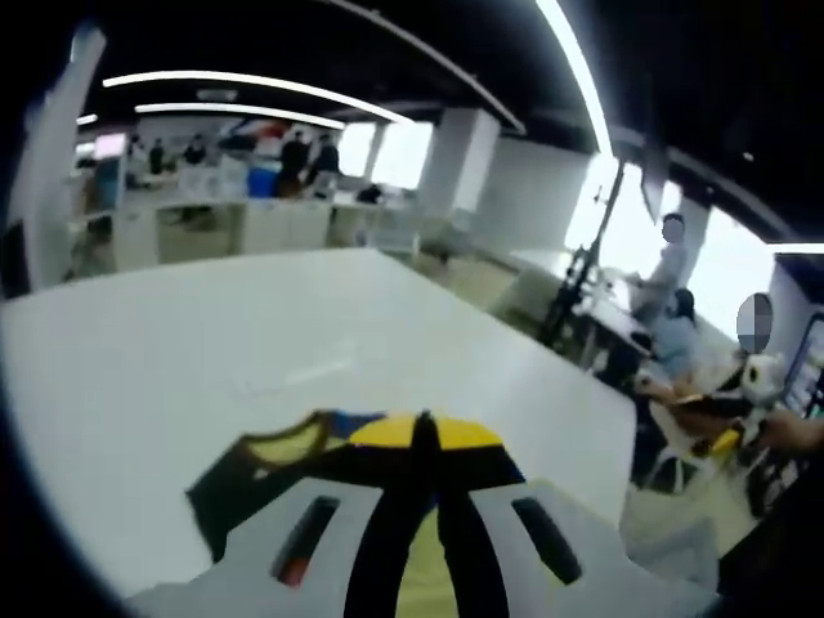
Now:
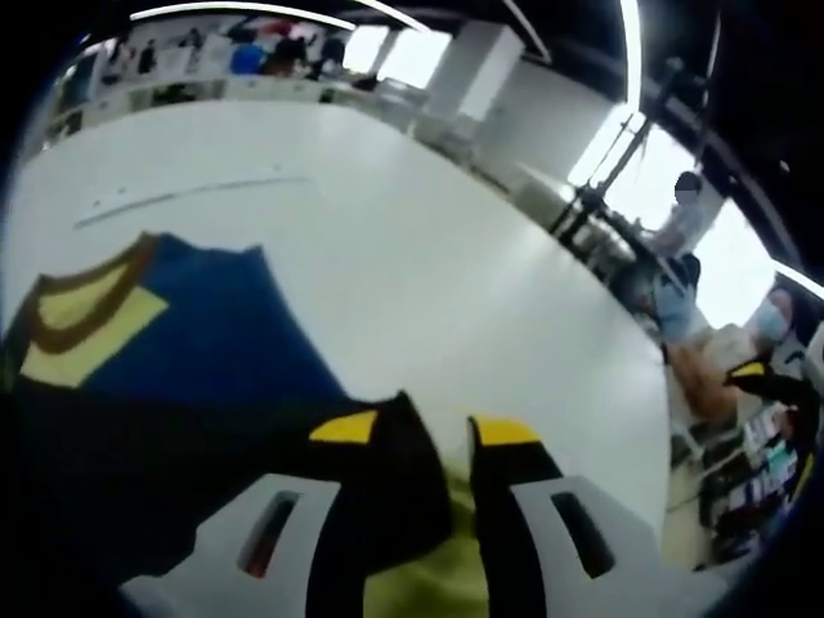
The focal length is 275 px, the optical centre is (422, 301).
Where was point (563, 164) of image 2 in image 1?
[557, 230]
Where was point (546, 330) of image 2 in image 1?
[526, 419]
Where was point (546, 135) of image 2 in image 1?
[536, 207]
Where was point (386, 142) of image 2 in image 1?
[410, 293]
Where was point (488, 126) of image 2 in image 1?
[482, 215]
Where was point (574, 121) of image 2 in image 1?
[559, 186]
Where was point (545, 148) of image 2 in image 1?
[538, 220]
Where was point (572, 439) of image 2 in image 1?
[539, 471]
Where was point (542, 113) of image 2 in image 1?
[529, 186]
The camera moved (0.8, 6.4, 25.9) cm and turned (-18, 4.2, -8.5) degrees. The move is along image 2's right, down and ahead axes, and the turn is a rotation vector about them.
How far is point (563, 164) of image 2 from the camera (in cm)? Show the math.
Match in image 1: (557, 230)
Lens distortion: too large to triangulate
Depth by eye ≈ 371.4 cm
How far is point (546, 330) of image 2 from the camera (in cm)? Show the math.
Match in image 1: (526, 419)
Lens distortion: too large to triangulate
Depth by eye ≈ 26.4 cm
